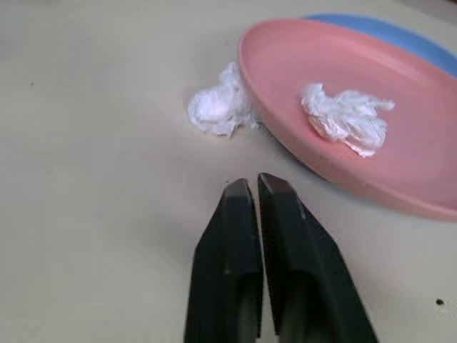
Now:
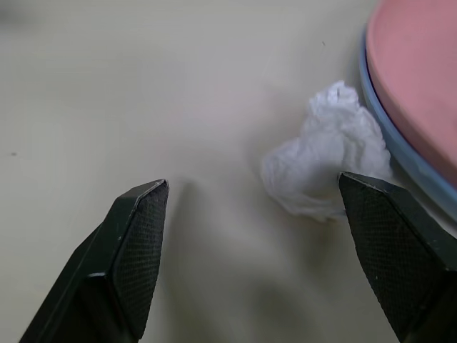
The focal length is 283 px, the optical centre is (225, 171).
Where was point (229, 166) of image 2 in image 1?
[163, 111]
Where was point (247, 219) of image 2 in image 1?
[169, 139]
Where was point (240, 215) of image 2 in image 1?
[165, 137]
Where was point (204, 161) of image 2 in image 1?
[148, 106]
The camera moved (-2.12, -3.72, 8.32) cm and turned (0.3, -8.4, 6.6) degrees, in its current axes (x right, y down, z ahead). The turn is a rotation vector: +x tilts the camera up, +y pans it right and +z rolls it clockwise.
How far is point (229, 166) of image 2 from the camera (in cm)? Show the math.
In image 1: (163, 111)
Lens distortion: small
With the camera's turn undone = (163, 111) rotated by (-0.3, 8.4, -6.6) degrees = (199, 119)
Disparity in y = 119 − 166 = -47 px
Pixels from centre = 119 − 171 = -52 px
Depth = (focal length × move down − pixels from centre × move ahead) / disparity = (283 × (-3.72) − (-52) × 8.32) / (-47) = (-1052.76 − (-432.64)) / (-47) = -620.12 / (-47) = 13.2 cm
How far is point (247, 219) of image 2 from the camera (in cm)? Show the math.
In image 1: (169, 139)
Lens distortion: small
With the camera's turn undone = (169, 139) rotated by (-0.3, 8.4, -6.6) degrees = (208, 145)
Disparity in y = 145 − 219 = -74 px
Pixels from centre = 145 − 171 = -26 px
Depth = (focal length × move down − pixels from centre × move ahead) / disparity = (283 × (-3.72) − (-26) × 8.32) / (-74) = (-1052.76 − (-216.32)) / (-74) = -836.44 / (-74) = 11.3 cm
